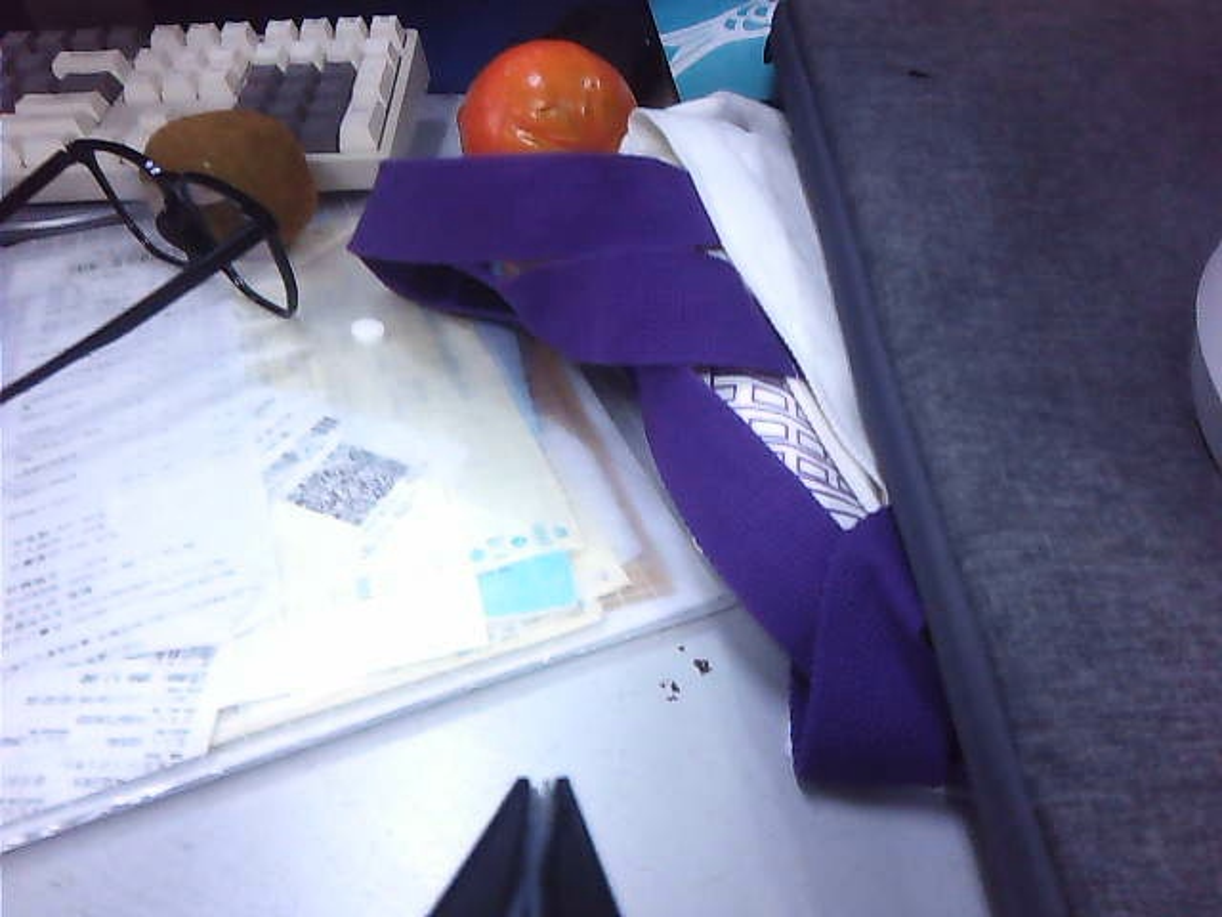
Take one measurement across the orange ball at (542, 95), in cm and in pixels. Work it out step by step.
True size ≈ 7.4 cm
Edge pixels: (464, 97), (634, 94)
Apparent size = √((634 − 464)² + (97 − 94)²) = 170 px
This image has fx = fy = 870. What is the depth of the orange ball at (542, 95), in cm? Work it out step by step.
Depth = focal length × true size ÷ apparent size = 870 × 7.4 ÷ 170 = 37.9 cm
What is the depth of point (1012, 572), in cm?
19.0
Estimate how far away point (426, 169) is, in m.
0.288
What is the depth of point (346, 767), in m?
0.214
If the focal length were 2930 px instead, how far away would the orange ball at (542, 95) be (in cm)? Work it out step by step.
Depth = focal length × true size ÷ apparent size = 2930 × 7.4 ÷ 170 = 127.5 cm
